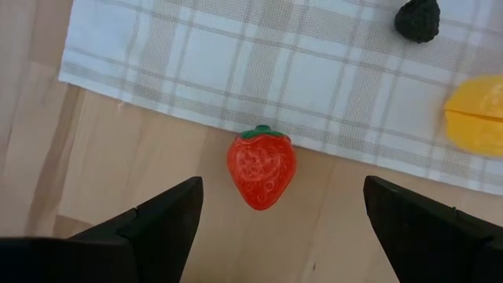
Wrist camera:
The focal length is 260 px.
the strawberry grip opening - 3.8 cm
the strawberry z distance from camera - 14.0 cm
